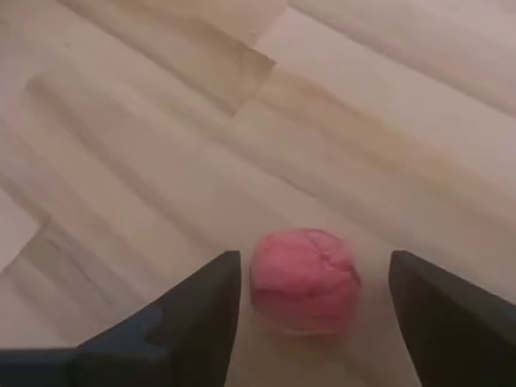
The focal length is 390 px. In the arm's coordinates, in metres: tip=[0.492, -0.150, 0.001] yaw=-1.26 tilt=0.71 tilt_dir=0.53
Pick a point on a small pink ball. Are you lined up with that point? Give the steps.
Small pink ball: at (304, 277)
Going straight down, the gripper lands at: (321, 261)
Gap right in the picture ≈ -0.005 m
Gap up in the picture ≈ -0.005 m
Picture right, in the arm's axes = (cos(yaw), sin(yaw)) = (cos(-1.26), sin(-1.26)) = (0.306, -0.952)
Picture up, in the arm's axes = (-sin(yaw), cos(yaw)) = (0.952, 0.306)
Move = gap right × picture right + gap up × picture up = -0.005 × (0.306, -0.952) + (-0.005) × (0.952, 0.306) = (-0.006, 0.003) m
Target = tip + move = (0.492, -0.150) + (-0.006, 0.003) = (0.486, -0.147) m
Distance to move = √((-0.006)² + 0.003²) = 0.007 m
Lined up (within 0.02 m)? 0.007 < 0.02, so yes
